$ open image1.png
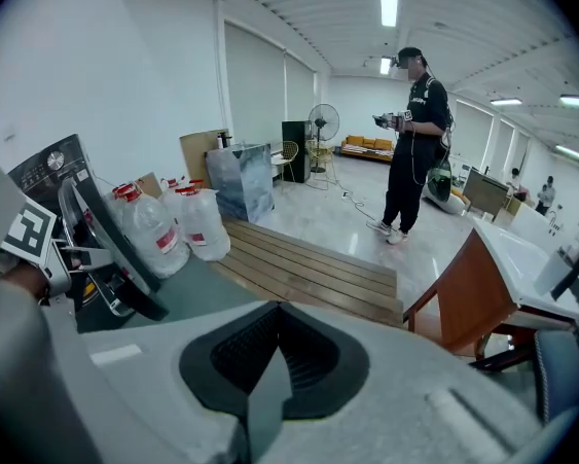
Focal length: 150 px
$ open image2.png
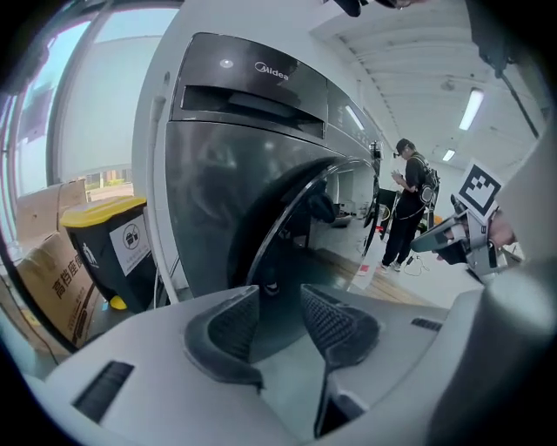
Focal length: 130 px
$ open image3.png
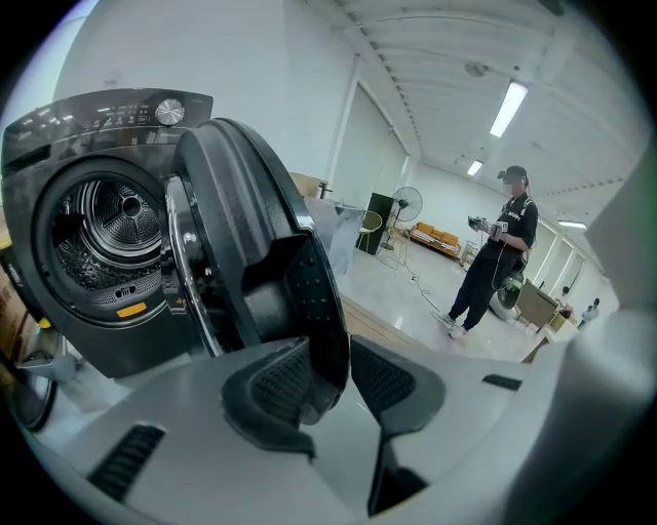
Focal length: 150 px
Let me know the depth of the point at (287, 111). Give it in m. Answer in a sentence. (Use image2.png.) From the lens, the point at (287, 111) is about 0.14 m away.
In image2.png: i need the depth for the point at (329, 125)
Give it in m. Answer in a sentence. In camera coordinates, the point at (329, 125) has a depth of 0.18 m.
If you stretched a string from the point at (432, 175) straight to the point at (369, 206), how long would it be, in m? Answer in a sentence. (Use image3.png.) The distance of the point at (432, 175) from the point at (369, 206) is about 3.67 m.
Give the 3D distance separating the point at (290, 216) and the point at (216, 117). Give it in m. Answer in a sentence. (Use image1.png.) In the real scene, the point at (290, 216) and the point at (216, 117) are separated by 1.42 m, point to point.
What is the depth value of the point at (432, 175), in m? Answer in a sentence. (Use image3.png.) Looking through the camera, the point at (432, 175) is about 4.16 m away.
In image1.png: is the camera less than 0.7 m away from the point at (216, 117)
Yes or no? no
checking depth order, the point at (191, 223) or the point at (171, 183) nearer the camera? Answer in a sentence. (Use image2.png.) The nearer to the camera, of the point at (191, 223) and the point at (171, 183), is the point at (171, 183).
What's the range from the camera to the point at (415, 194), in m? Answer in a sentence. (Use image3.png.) From the lens, the point at (415, 194) is about 2.93 m away.
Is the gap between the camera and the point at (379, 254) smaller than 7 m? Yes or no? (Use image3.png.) yes
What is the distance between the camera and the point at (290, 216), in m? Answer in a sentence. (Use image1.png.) The photo places the point at (290, 216) at a depth of 1.85 m.
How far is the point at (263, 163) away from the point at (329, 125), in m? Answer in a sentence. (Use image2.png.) A string stretched from the point at (263, 163) to the point at (329, 125) would measure 0.13 m.
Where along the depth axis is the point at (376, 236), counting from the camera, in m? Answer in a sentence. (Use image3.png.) The point at (376, 236) appears at a camera distance of 2.61 m.
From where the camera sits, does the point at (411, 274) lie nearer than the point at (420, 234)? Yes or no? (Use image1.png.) yes
